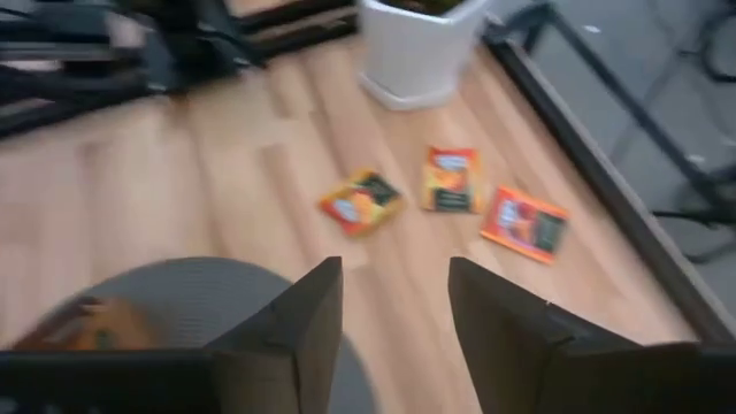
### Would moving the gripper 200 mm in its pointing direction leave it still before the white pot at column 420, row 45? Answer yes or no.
Yes.

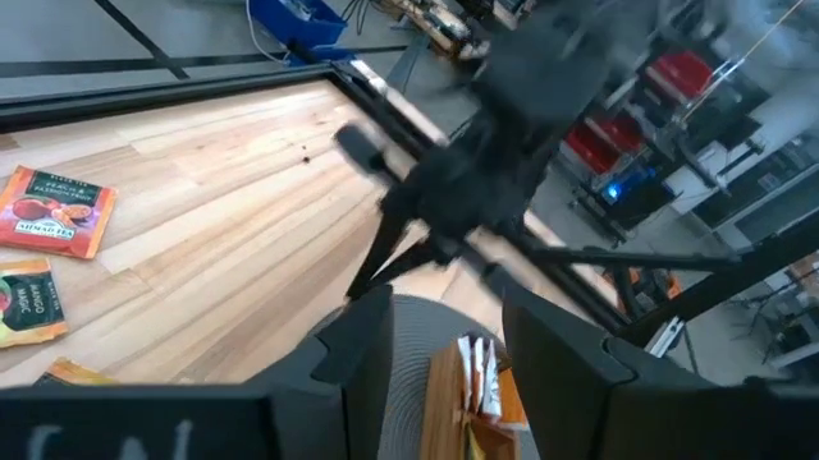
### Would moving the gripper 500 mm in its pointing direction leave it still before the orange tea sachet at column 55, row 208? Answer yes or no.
No.

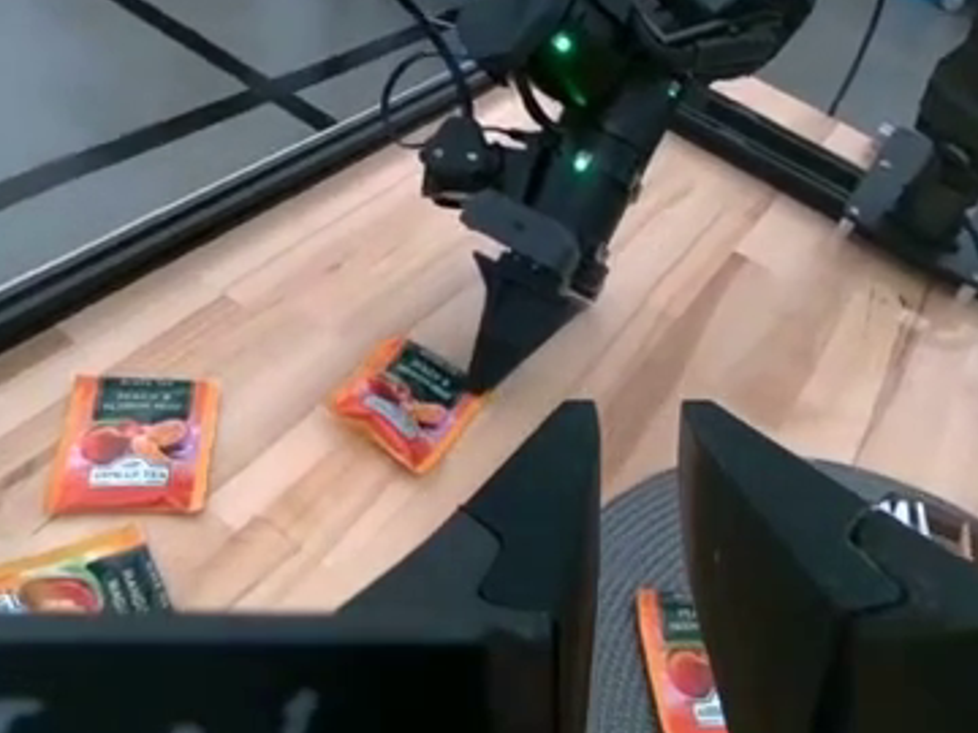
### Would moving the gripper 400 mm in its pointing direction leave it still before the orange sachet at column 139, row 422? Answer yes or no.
No.

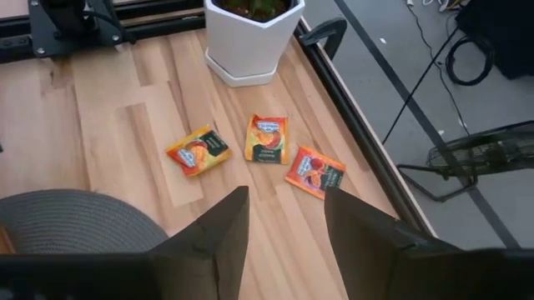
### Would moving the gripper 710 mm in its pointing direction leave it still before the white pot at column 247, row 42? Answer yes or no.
No.

